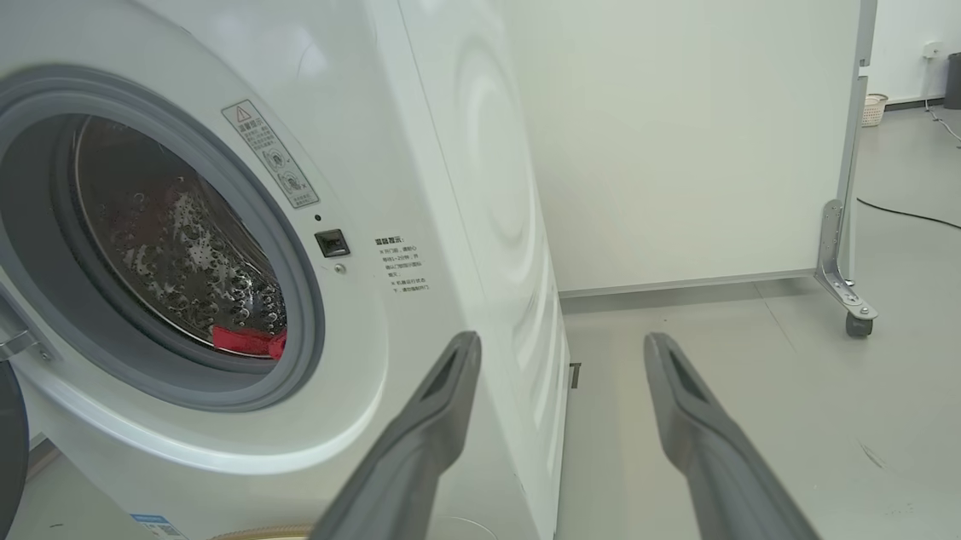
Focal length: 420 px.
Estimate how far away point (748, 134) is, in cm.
74.5
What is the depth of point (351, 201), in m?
0.272
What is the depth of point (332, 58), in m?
0.231
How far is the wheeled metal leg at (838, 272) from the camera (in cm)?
82.0
